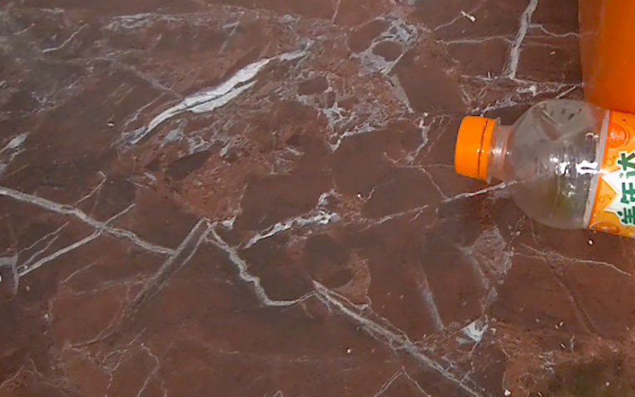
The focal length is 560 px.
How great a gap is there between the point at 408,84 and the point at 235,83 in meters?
0.12

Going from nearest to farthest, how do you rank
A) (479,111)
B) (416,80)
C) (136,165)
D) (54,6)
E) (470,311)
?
(470,311) → (479,111) → (416,80) → (136,165) → (54,6)

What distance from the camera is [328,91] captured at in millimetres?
370

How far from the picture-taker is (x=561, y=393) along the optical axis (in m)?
0.25

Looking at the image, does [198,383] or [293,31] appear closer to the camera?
[198,383]

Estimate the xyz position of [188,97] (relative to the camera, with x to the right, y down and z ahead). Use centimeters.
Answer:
(-7.9, -6.3, 40.0)

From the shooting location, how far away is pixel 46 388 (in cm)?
33.4

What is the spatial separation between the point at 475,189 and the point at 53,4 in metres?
0.35

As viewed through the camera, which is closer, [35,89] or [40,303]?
[40,303]

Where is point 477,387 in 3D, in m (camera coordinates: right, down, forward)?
(0.080, 0.087, 0.263)

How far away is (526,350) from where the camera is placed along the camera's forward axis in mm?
262

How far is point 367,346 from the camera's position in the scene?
0.949 ft

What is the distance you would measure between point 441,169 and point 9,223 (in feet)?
0.87

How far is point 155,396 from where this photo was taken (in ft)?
1.03

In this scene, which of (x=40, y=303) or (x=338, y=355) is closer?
(x=338, y=355)

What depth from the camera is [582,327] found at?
0.26 m

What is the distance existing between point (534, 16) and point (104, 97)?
29.4cm

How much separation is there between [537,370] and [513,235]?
0.07 m

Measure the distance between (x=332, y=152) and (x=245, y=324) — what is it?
0.11 m

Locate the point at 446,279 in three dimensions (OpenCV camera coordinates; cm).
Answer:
(7.1, 4.1, 29.1)

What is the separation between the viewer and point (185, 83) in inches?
16.00

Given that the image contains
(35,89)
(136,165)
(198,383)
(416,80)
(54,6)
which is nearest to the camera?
(198,383)

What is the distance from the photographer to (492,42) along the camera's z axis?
35.1 cm
